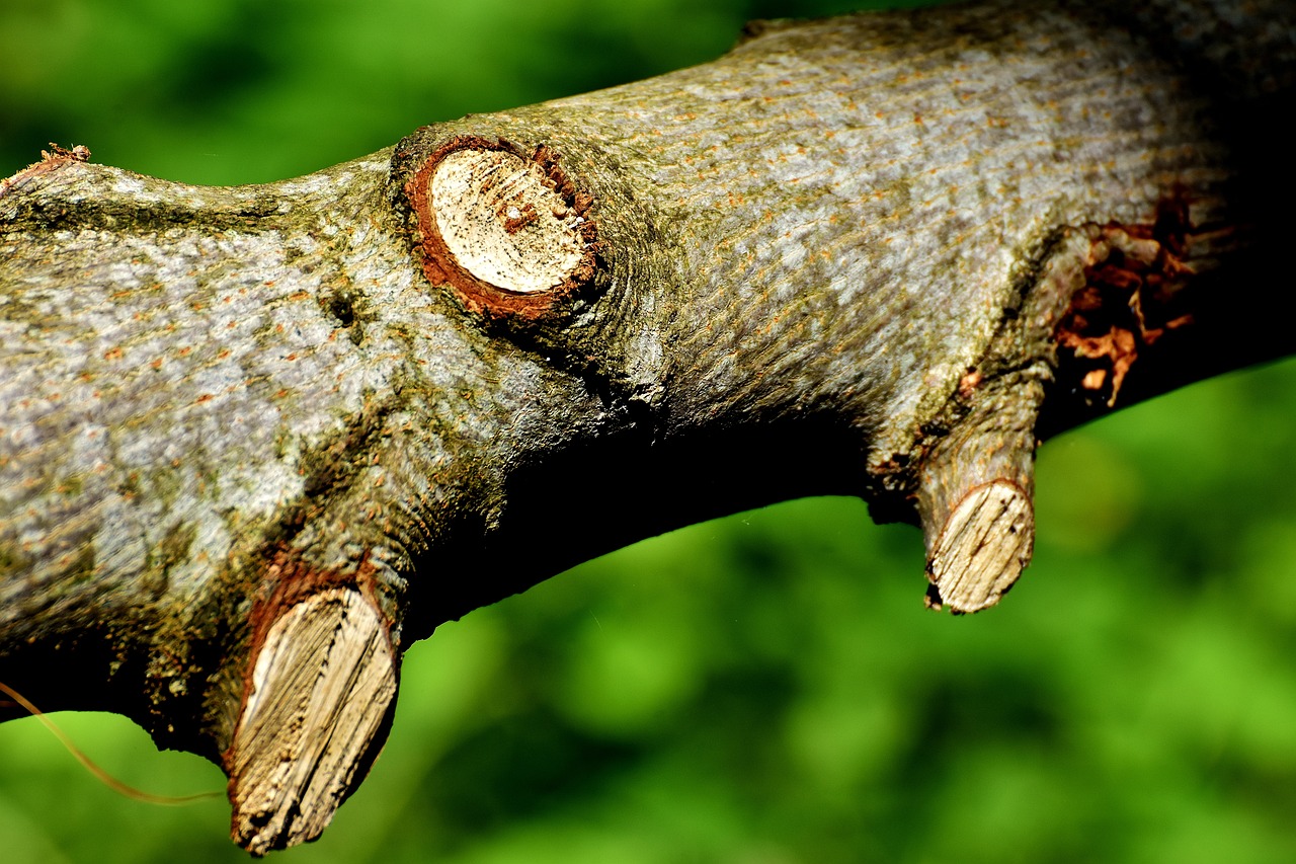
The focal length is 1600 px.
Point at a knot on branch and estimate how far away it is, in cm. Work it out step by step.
Pixel: (502, 227)
Opposite edges: (424, 162), (579, 287)
Size in the image = sqrt((579 - 424)^2 + (287 - 162)^2) = 199 px
Real size: about 2.1 cm
Distance = focal length * real size / size in the image = 1600 * 2.1 / 199 = 16.9 cm
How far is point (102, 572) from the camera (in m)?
0.149
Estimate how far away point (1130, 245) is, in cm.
20.4
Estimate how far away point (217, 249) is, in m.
0.164
